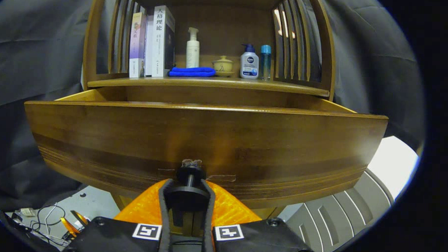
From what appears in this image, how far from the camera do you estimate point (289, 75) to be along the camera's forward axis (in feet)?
1.574

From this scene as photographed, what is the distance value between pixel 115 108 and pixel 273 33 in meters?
0.657

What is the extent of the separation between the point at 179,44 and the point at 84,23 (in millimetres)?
773

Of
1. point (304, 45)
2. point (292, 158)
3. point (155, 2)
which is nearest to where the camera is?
point (292, 158)

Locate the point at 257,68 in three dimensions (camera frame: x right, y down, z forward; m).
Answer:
(0.123, -0.223, 0.513)

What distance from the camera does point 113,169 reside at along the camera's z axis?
145mm

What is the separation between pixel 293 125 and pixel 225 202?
9.8 cm

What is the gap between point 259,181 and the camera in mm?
165

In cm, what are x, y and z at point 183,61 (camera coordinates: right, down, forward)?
(-14.7, -28.5, 56.1)

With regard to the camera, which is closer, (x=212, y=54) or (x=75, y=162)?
(x=75, y=162)

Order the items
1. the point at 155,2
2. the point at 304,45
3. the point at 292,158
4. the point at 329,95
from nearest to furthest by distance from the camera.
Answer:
the point at 292,158 < the point at 329,95 < the point at 304,45 < the point at 155,2

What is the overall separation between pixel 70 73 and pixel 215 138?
966 millimetres

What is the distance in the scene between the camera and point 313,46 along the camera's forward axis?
341 millimetres

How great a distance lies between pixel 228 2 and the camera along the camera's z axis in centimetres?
44.8

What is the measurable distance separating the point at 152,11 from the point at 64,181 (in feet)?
3.844

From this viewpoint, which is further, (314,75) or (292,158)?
(314,75)

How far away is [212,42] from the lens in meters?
0.546

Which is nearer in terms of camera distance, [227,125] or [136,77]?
[227,125]

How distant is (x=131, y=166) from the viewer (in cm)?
14.5

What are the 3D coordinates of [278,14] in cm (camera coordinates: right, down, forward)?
(24.8, -48.5, 46.0)

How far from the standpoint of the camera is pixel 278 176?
0.546 ft

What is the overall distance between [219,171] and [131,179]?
0.097 meters

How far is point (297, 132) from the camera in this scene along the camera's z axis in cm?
14.9
